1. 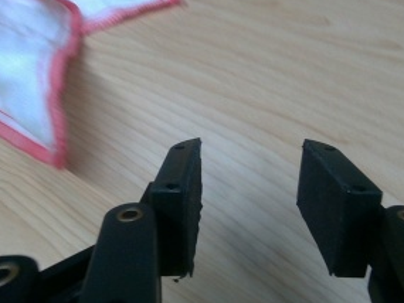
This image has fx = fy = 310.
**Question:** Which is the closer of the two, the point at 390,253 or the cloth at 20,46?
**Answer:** point at 390,253

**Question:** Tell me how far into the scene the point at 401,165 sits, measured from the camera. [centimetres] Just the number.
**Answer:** 14.5

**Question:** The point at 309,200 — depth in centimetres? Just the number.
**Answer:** 9.1

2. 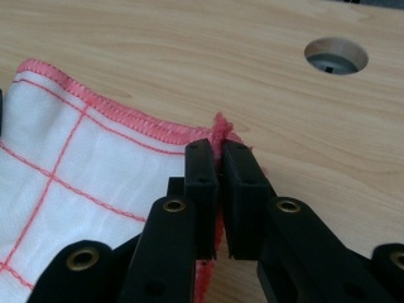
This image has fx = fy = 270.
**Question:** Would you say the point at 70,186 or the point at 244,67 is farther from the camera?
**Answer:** point at 244,67

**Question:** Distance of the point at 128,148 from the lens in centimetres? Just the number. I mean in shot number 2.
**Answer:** 12.3

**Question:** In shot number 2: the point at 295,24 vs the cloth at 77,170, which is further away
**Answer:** point at 295,24

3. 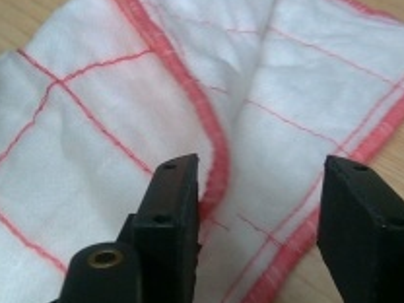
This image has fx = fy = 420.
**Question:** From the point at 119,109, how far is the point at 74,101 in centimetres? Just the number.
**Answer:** 1.8

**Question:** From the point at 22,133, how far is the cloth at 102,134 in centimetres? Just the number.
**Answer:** 3.3

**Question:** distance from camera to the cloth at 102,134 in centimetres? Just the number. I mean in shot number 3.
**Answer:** 16.0

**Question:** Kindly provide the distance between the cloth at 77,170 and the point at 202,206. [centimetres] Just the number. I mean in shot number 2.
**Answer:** 7.4

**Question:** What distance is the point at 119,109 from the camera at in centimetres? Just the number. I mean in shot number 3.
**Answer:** 16.5

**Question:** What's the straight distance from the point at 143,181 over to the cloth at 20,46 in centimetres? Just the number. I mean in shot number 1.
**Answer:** 8.7

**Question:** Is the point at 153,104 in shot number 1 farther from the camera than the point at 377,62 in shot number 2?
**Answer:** No

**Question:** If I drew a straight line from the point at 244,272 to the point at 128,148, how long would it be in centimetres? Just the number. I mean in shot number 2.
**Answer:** 8.7

